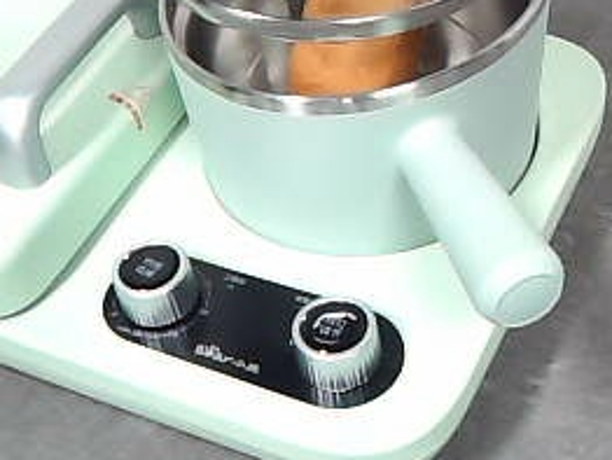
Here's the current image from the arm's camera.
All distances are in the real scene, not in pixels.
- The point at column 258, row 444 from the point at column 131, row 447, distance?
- 8.0 centimetres
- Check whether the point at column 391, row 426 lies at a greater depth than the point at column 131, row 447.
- No
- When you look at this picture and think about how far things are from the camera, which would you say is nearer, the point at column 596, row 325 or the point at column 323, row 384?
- The point at column 323, row 384
